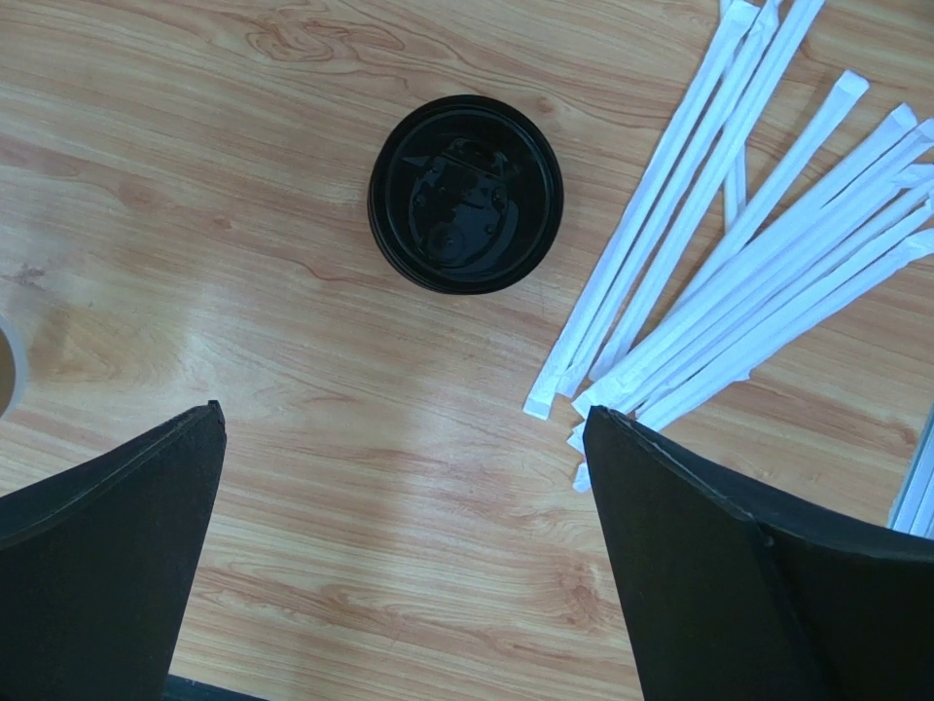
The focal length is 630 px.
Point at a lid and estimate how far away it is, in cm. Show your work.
Location: (464, 194)
Edge pixels: (465, 94), (465, 294)
Apparent size = 294 - 94 = 200 px
Real size: about 9.3 cm
Depth = focal length * real size / apparent size = 630 * 9.3 / 200 = 29.3 cm
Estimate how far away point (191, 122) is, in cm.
33.3
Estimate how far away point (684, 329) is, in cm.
33.7
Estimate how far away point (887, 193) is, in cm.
33.2
